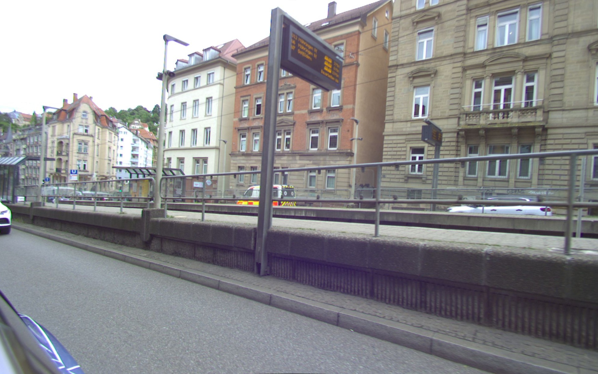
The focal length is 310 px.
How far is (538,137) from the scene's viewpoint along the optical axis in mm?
17502

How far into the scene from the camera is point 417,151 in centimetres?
2574

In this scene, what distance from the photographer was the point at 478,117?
18.8m

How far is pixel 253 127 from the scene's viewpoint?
31.8 m

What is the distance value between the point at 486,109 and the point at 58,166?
79.9m

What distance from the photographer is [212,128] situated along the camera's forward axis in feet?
118

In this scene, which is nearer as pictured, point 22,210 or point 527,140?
point 22,210

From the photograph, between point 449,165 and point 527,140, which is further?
point 449,165

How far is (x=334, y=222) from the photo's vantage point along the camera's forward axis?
572 cm

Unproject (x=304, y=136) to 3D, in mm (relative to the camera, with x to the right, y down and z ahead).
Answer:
(929, -4311, 27677)

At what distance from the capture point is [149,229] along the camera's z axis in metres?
6.76

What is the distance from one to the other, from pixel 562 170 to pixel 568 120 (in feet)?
8.66

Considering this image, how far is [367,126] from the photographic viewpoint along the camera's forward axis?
2722cm

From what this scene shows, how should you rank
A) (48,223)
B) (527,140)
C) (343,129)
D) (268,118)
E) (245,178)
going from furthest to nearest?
(245,178) → (343,129) → (527,140) → (48,223) → (268,118)

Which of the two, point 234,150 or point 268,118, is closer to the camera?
point 268,118

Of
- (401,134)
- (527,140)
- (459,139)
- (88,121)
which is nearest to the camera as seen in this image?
(527,140)

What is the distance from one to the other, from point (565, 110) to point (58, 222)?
24.3m

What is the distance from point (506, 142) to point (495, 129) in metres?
0.99

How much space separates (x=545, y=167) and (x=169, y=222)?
20054 millimetres

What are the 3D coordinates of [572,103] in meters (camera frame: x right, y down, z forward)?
(15.00, -4.29, 16.76)

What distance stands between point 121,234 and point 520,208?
617 inches

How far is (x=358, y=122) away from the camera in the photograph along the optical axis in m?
14.7

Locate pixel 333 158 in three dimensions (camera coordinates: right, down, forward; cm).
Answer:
(327, -222, 2576)
